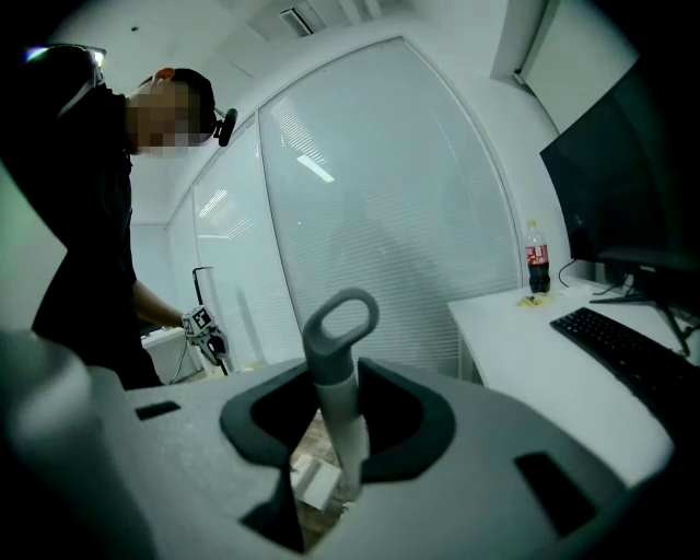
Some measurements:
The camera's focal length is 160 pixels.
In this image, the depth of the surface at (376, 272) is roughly 751 mm.
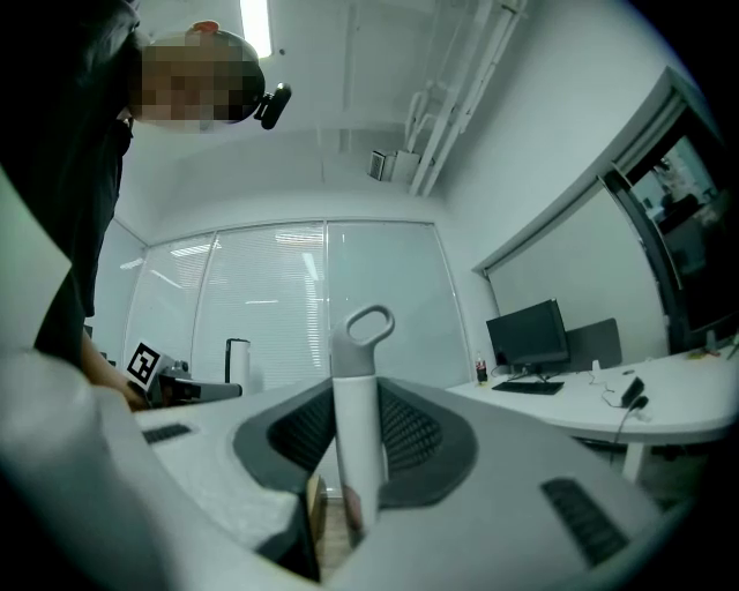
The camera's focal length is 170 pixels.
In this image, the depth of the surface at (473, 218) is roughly 1452 mm.
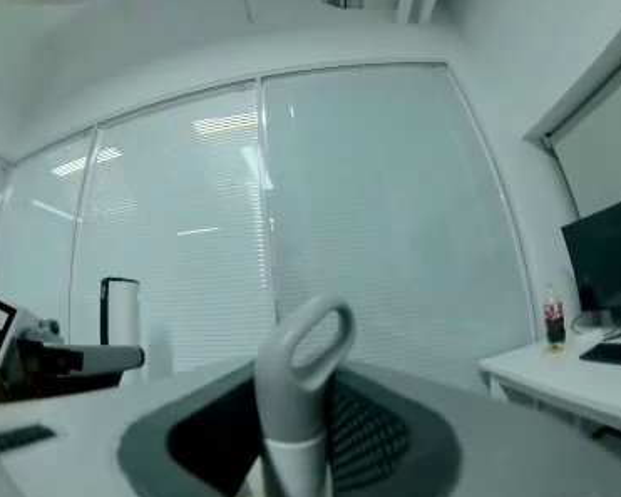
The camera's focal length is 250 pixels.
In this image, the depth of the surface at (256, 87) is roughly 1255 mm.
